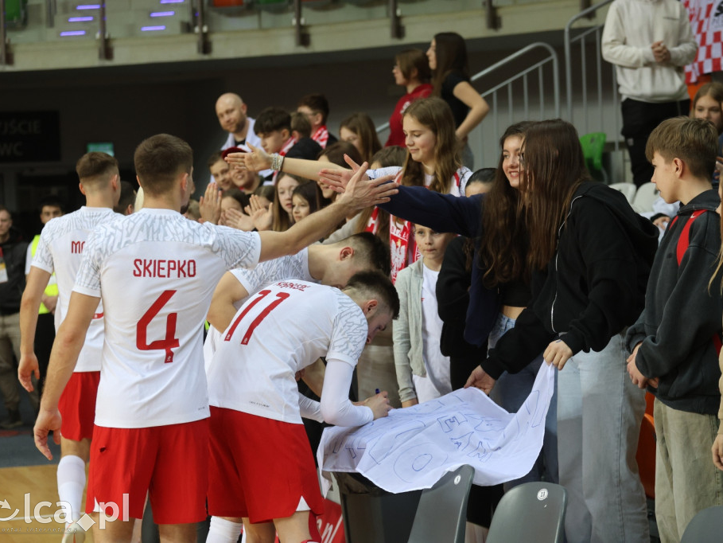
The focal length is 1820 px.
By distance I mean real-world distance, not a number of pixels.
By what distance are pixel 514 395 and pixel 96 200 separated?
3170 millimetres

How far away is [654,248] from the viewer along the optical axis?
21.1 feet

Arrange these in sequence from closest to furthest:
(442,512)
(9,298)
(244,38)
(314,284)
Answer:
(442,512)
(314,284)
(9,298)
(244,38)

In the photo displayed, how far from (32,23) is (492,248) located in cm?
1639

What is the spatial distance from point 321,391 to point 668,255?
4.87ft

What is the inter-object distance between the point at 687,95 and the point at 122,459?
31.4 feet

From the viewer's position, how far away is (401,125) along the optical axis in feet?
42.6

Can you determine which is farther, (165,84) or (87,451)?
(165,84)

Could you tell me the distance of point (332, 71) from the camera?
79.7 ft

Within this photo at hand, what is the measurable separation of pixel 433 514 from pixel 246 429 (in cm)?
89

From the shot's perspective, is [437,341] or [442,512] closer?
[442,512]

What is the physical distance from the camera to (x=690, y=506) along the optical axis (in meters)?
5.78

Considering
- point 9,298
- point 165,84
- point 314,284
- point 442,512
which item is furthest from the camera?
point 165,84

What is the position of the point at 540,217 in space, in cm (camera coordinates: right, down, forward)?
(65, -19, 656)

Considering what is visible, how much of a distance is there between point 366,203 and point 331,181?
0.27 meters

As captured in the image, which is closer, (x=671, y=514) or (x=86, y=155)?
(x=671, y=514)

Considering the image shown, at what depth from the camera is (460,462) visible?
5944 mm

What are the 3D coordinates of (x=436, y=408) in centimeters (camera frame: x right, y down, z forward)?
(27, 49, 658)

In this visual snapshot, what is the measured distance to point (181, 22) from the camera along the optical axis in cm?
2189

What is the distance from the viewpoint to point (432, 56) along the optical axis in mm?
12131

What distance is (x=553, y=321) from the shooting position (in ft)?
21.0

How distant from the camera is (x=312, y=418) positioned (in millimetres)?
6849

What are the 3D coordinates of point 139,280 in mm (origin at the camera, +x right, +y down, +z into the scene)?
(-719, 30, 5894)
